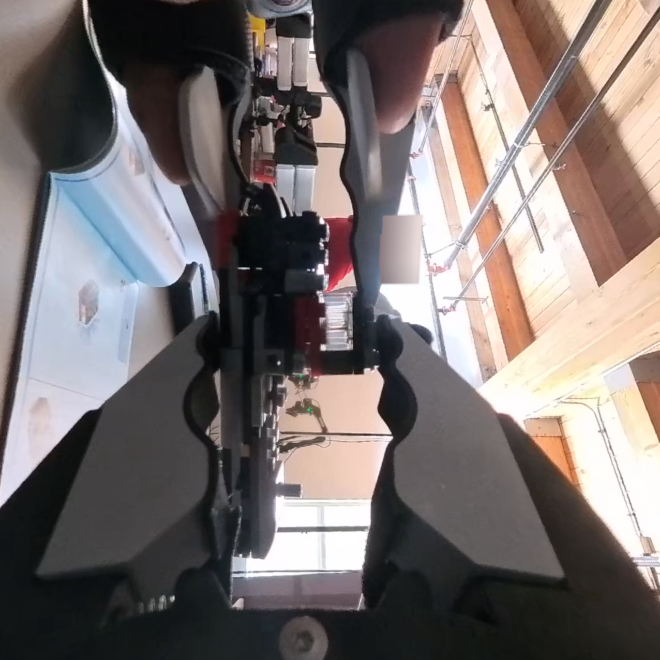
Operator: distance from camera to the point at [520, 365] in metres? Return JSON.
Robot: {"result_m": 3.25}
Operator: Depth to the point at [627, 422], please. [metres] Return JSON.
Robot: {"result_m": 2.73}
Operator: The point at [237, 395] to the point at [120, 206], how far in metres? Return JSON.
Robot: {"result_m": 0.17}
